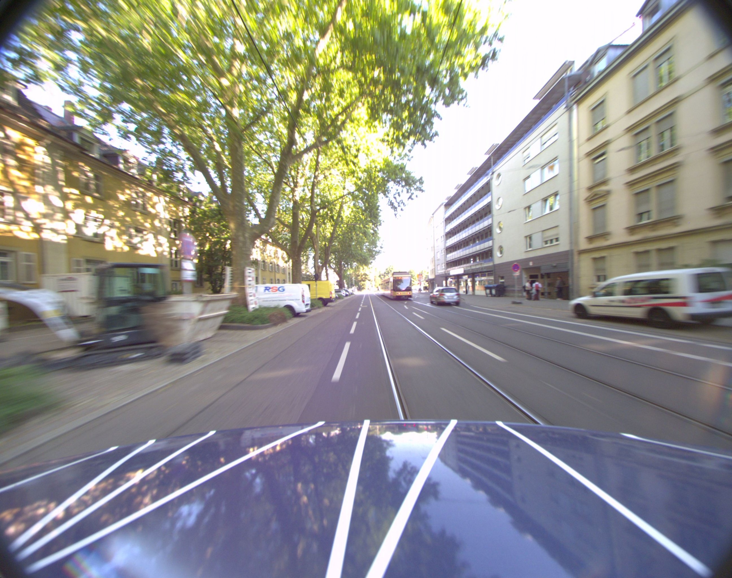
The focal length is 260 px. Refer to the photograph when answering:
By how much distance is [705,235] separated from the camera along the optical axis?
38.3 ft

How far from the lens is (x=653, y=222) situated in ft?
44.7

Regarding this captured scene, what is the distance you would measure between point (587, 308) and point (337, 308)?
16368 mm

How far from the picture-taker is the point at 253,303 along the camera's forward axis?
40.0ft

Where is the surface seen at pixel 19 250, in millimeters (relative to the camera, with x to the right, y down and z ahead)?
(-17224, -2060, 12735)

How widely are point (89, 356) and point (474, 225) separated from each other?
3897 centimetres

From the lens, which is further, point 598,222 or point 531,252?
point 531,252

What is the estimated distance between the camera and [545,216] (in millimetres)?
21973

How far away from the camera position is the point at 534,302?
18.7 m

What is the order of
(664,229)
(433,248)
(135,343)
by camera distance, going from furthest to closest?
(433,248) > (664,229) > (135,343)

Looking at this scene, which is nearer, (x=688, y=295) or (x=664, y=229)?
(x=688, y=295)

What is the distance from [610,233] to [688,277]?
11466 mm

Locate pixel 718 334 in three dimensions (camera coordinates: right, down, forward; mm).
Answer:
(9456, 1154, 6929)

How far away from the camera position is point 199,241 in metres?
24.6

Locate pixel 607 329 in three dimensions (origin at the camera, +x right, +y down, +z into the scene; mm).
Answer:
(7802, 1232, 8364)

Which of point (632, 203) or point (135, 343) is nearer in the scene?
point (135, 343)

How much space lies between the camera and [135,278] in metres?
5.81

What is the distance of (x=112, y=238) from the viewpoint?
1778cm

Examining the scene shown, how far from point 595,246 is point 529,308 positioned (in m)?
7.04

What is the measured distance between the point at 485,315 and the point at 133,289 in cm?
1358

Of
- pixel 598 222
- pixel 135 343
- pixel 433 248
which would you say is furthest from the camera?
pixel 433 248

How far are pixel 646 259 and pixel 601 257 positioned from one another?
9.17ft

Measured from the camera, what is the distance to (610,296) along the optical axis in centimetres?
957
